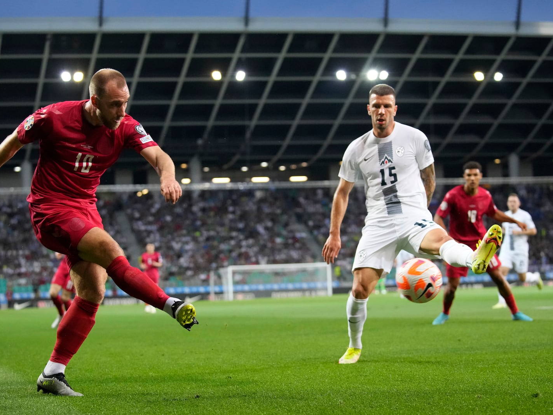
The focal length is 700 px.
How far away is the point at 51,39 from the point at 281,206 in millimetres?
14900

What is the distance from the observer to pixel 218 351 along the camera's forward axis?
7.89 metres

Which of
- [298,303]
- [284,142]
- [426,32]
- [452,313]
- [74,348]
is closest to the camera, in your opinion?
[74,348]

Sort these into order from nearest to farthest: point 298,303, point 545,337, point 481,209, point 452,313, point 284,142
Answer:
point 545,337 < point 481,209 < point 452,313 < point 298,303 < point 284,142

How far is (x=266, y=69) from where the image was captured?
32529mm

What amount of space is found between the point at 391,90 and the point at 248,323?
7523mm

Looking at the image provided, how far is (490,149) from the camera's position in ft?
130

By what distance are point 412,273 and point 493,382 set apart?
65.6 inches

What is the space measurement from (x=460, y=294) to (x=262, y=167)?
64.8ft

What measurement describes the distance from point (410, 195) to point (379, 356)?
157cm

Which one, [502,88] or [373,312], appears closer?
[373,312]

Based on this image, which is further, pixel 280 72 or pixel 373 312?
pixel 280 72

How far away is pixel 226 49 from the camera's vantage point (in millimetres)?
30670

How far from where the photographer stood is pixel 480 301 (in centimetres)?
1800

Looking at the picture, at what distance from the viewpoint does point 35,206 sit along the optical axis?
16.0ft

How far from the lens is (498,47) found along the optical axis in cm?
3215

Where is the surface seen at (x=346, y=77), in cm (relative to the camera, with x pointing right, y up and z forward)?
(324, 602, 3256)

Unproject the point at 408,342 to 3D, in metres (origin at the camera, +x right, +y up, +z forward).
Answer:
(1.50, -1.53, 8.01)

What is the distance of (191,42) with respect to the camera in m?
29.9

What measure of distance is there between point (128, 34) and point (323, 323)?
20.7m

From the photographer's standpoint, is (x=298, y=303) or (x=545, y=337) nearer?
(x=545, y=337)

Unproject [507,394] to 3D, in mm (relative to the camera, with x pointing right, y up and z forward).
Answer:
(1349, -1095, 4113)

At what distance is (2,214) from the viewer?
1353 inches
